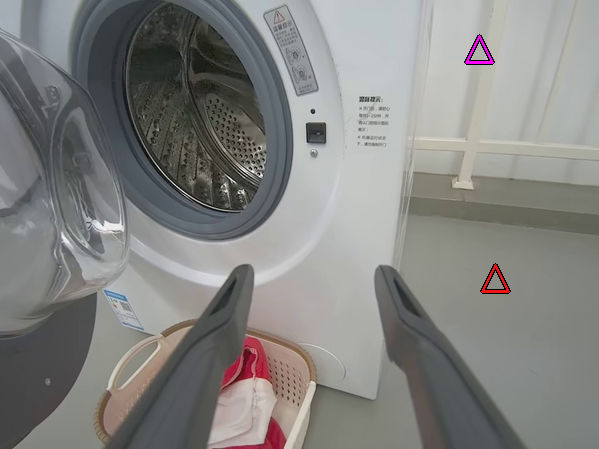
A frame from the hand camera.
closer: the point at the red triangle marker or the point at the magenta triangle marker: point at the red triangle marker
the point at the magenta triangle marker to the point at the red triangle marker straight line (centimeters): 80.3
